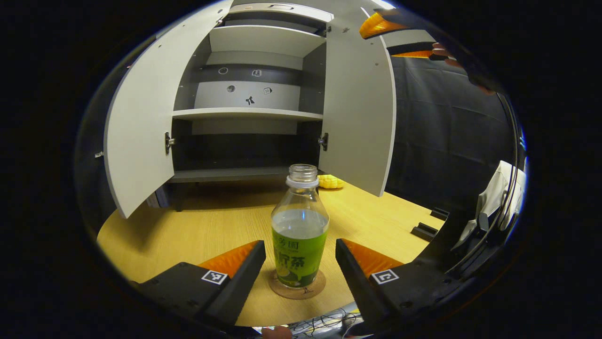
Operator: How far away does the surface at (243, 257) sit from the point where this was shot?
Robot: About 10.2 cm
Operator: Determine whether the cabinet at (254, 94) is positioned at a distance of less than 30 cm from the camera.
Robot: Nope
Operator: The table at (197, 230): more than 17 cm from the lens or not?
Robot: Yep
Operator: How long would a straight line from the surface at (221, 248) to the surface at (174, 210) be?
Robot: About 24.0 cm
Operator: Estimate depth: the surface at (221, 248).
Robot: About 25.4 cm
